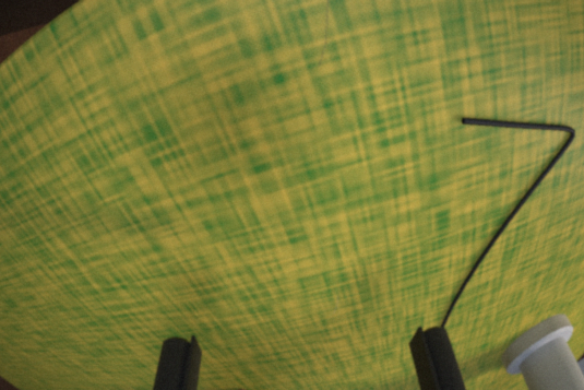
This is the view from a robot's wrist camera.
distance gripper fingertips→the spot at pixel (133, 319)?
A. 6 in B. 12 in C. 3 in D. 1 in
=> A
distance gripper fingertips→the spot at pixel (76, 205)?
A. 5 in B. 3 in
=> A
